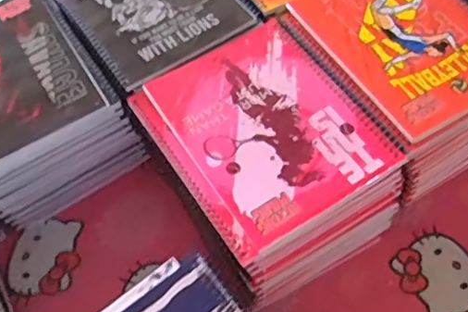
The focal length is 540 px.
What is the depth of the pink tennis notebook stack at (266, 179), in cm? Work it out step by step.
Edges: (212, 50), (347, 257)
Actual size ≈ 23.6 cm
Apparent size = √((347 − 212)² + (257 − 50)²) = 247 px
Depth = focal length × actual size / apparent size = 540 × 23.6 / 247 = 51.6 cm
